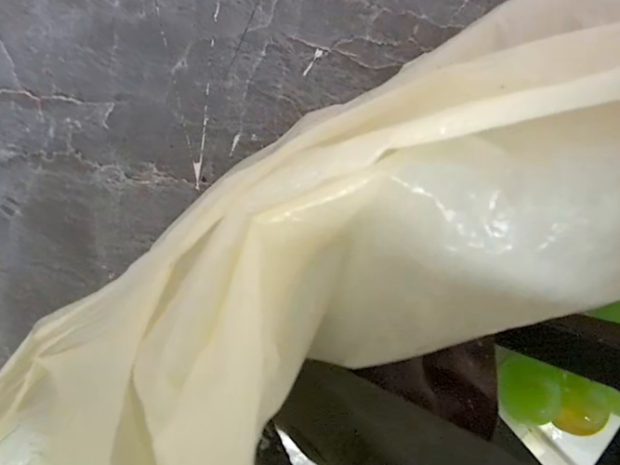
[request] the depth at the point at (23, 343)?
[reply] 139 millimetres.
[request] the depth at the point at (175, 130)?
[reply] 154 millimetres.
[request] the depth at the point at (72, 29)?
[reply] 140 millimetres.
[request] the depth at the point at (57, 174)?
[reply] 141 millimetres.
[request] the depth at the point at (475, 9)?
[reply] 195 millimetres.
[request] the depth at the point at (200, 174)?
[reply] 158 millimetres.
